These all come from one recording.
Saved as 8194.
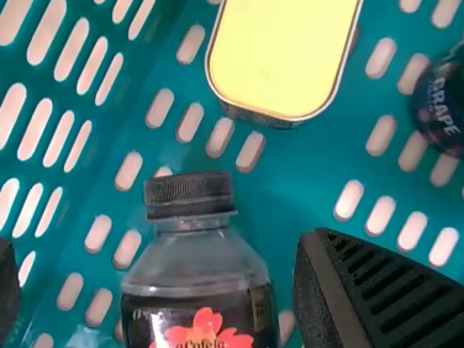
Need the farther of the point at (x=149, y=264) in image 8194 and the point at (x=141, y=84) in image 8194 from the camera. the point at (x=141, y=84) in image 8194
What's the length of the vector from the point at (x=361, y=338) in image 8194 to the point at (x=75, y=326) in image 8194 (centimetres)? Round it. 20 centimetres
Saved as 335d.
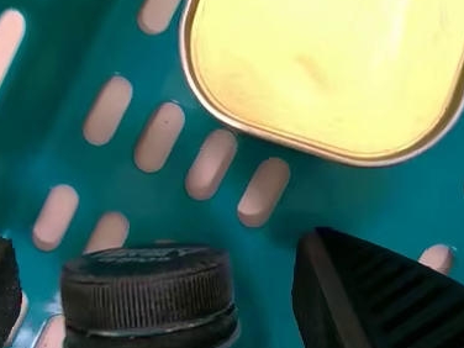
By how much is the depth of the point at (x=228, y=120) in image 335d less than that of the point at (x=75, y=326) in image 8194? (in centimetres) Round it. 15 centimetres
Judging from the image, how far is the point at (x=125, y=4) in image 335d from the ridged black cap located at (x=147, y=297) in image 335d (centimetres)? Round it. 9 centimetres
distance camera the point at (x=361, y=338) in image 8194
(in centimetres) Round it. 8 centimetres
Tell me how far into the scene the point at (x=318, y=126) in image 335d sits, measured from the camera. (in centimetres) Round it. 10 centimetres
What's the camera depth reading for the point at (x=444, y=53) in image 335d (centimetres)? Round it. 10 centimetres
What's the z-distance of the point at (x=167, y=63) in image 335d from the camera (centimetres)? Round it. 14 centimetres
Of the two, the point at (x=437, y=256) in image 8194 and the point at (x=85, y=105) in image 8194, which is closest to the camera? the point at (x=85, y=105) in image 8194
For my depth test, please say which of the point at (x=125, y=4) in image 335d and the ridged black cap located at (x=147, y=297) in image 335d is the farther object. the point at (x=125, y=4) in image 335d
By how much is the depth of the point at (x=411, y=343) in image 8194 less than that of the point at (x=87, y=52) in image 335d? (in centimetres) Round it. 6 centimetres
